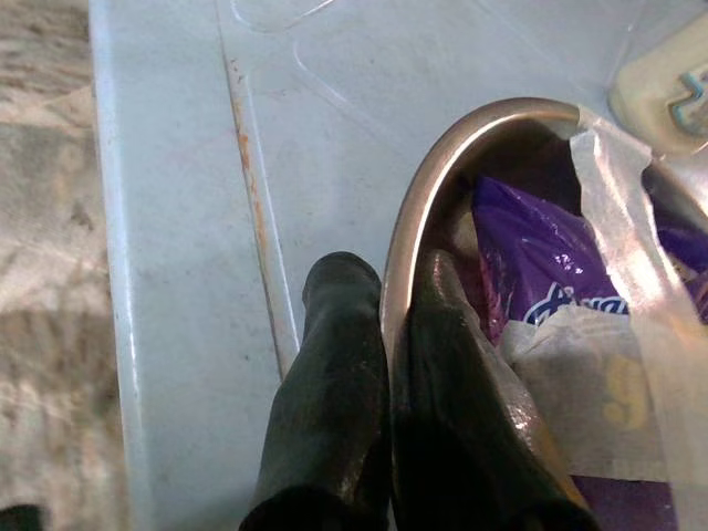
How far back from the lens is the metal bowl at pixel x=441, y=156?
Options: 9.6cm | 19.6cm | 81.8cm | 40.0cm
9.6cm
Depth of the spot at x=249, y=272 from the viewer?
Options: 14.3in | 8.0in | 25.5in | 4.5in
4.5in
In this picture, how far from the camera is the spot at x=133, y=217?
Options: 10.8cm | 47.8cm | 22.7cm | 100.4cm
10.8cm
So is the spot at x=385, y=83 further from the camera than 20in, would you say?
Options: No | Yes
No
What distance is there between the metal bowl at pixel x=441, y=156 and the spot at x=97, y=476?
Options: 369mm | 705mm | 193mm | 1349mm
705mm
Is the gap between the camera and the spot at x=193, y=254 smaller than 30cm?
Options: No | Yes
Yes
